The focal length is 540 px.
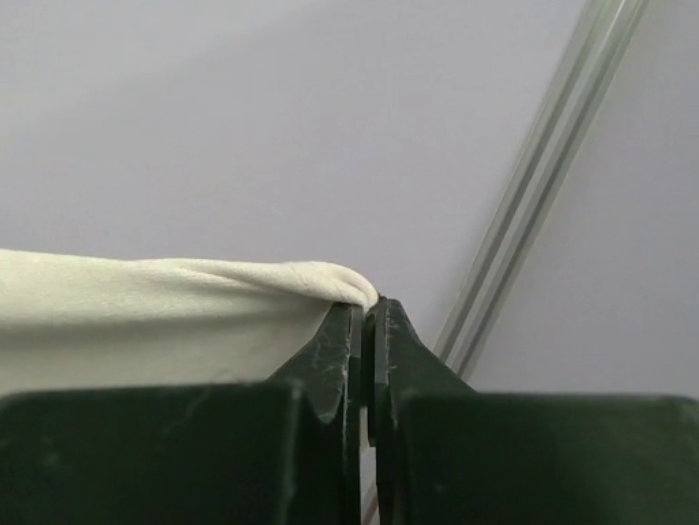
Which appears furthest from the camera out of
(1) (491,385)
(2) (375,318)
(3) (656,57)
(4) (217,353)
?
(1) (491,385)

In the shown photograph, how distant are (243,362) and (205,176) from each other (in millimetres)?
269

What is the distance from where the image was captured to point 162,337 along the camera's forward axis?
6.52 inches

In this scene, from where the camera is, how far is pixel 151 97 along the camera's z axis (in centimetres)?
38.1

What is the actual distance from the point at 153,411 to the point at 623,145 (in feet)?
1.491

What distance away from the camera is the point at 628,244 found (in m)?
0.402

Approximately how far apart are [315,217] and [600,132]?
9.70 inches

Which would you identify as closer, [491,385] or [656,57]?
[656,57]

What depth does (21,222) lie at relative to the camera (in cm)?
39.5

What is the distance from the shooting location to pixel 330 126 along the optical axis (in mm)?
408

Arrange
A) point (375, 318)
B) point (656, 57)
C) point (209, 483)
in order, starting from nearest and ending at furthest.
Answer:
point (209, 483) → point (375, 318) → point (656, 57)

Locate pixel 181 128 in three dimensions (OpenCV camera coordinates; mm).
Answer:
(-121, -97, 391)

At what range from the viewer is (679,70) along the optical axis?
380mm

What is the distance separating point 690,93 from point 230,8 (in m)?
0.339

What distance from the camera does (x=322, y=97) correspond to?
40.1 centimetres

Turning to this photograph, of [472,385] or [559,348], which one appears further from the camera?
[472,385]

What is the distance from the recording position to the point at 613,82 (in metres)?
0.420

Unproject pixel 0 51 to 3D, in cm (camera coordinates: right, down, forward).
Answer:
(-22.9, -13.9, 35.7)

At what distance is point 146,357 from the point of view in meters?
0.166

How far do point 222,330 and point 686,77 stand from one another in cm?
39.1

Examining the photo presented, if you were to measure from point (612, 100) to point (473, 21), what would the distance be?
0.132 m

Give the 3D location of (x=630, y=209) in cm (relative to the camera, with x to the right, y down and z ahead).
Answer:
(22.0, -4.2, 40.3)
